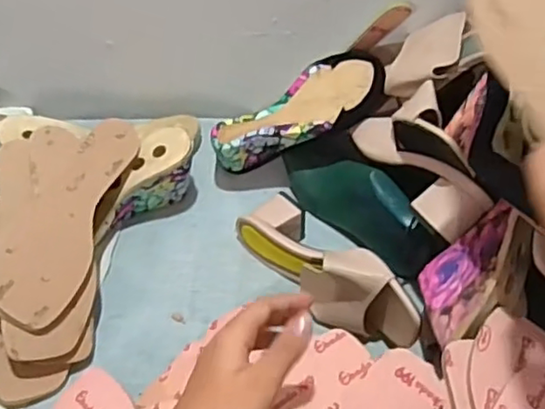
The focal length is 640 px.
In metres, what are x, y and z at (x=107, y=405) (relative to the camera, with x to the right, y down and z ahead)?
(-0.149, 0.183, 0.586)

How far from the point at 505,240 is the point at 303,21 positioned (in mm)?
374

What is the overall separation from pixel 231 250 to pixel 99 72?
0.937ft

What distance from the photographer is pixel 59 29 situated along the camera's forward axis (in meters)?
0.782

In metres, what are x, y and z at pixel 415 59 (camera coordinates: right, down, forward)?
(0.162, -0.164, 0.716)

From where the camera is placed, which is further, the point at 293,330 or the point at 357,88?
the point at 357,88

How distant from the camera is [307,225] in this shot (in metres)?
0.768

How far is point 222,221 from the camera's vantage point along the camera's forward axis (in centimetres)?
77.0

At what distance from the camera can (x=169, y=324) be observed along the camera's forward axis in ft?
2.273

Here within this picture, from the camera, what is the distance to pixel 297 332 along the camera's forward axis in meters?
0.392

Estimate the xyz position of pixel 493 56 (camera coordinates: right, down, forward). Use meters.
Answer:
(0.155, -0.104, 0.440)

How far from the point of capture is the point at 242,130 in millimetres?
732

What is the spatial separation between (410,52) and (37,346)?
0.503m

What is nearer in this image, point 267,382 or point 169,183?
point 267,382

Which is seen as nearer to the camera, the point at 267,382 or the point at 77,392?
the point at 267,382

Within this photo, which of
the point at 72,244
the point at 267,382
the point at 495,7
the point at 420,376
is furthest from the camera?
the point at 72,244

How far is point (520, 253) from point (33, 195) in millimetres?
484

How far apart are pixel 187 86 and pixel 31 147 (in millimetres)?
231

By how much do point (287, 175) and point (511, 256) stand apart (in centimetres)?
31.2

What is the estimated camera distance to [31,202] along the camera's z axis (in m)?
0.661

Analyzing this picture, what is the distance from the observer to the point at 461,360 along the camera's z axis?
1.730ft

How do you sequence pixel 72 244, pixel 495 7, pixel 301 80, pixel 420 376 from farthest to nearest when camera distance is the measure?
pixel 301 80
pixel 72 244
pixel 420 376
pixel 495 7

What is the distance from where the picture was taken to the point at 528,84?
16.71 inches
